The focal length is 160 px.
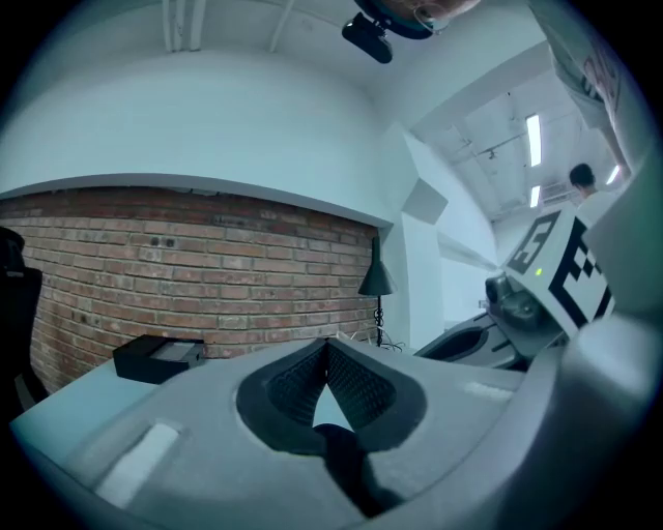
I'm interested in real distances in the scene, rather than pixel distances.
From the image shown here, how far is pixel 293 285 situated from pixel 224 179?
1.673ft

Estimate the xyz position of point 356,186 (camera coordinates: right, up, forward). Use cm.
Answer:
(14.3, 41.3, 78.0)

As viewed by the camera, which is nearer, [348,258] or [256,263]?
[256,263]

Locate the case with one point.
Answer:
[152,360]

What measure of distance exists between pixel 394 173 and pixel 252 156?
0.791m

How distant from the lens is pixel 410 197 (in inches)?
31.14

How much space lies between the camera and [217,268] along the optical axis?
21.17 inches

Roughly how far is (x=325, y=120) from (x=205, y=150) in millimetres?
722

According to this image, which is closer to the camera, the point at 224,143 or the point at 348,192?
the point at 224,143

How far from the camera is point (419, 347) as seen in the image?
74.3 cm

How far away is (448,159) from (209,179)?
10.808 ft

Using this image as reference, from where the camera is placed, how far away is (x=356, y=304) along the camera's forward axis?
831 millimetres

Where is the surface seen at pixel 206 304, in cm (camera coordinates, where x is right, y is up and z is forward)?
(-47.2, -15.7, 49.9)

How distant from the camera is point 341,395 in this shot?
83 mm

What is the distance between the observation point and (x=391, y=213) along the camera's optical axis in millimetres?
879

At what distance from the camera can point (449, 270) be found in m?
1.521

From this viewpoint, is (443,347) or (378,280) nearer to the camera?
(443,347)

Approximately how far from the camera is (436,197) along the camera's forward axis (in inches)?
33.06
